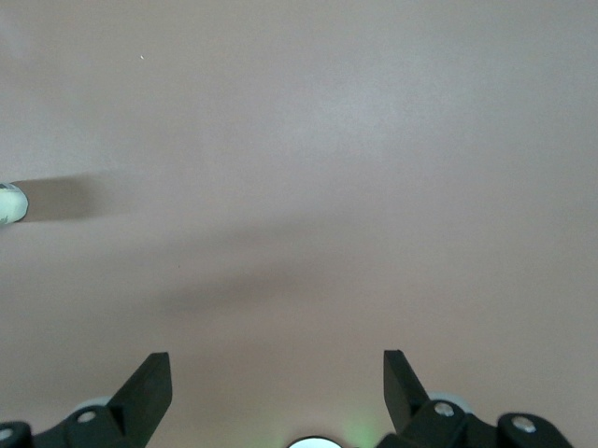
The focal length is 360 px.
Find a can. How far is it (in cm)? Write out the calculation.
Position in the image: (8, 203)
Endpoints: (14, 185), (14, 222)
Size in the image = 222 - 185 = 37 px
Physical size ≈ 6.7 cm
Depth = focal length · physical size / size in the image = 360 · 6.7 / 37 = 65.2 cm
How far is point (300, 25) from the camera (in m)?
0.583
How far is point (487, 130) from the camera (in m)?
0.604
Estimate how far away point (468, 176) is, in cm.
61.9
